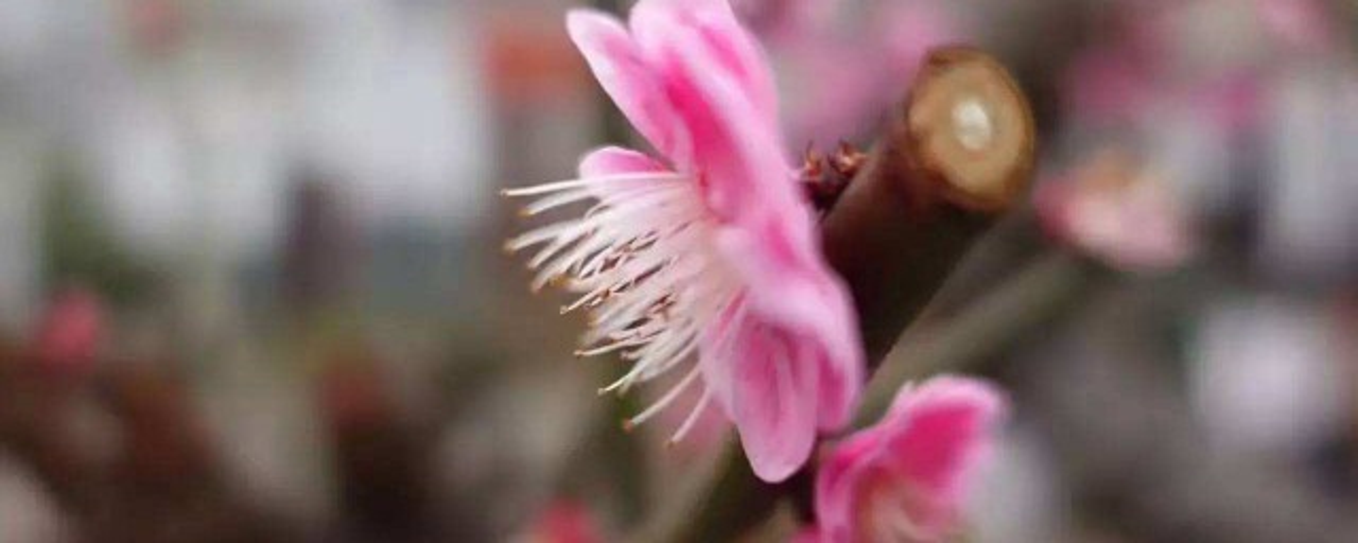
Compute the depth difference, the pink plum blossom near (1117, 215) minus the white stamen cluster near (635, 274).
roughly 7 centimeters

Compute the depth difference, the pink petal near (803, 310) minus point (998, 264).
roughly -11 centimeters

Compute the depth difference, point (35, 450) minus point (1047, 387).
roughly -7 centimeters

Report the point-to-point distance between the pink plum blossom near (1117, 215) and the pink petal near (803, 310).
roughly 9 centimeters

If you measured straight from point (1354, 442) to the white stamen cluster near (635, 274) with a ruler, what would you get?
roughly 20 centimeters

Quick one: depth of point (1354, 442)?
roughly 30 centimeters

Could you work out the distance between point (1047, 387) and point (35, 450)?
roughly 13 centimeters

